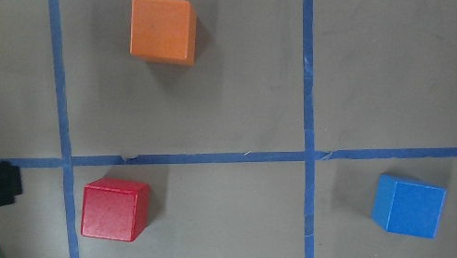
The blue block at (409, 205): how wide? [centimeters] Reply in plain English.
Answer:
The estimated width of the blue block at (409, 205) is 6.3 centimeters.
